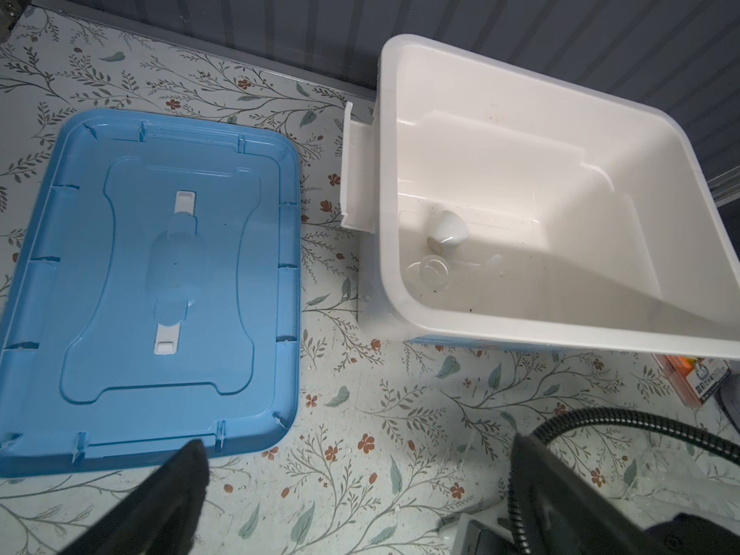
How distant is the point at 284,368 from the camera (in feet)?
1.015

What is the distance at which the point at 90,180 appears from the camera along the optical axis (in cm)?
31.5

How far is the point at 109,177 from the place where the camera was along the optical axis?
1.055 feet

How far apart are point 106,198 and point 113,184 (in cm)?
1.7

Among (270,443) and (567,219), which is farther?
(567,219)

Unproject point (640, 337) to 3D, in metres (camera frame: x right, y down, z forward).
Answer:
(0.188, 0.039, 0.223)

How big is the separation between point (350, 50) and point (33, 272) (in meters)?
0.448

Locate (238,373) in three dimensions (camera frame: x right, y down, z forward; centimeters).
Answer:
(-12.7, 8.7, 29.7)

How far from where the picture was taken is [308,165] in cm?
40.0

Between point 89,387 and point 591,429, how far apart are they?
1.747 ft

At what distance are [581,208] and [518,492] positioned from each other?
42.2 centimetres

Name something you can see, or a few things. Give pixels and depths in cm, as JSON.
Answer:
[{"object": "blue lid", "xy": [146, 288], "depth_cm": 29.7}]

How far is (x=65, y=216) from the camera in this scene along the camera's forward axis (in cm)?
29.8

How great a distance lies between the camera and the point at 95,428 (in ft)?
0.830

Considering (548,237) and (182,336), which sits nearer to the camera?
(182,336)

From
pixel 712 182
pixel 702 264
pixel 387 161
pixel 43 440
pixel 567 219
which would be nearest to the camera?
pixel 387 161

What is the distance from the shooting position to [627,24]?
1.330 feet

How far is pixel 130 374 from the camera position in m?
0.272
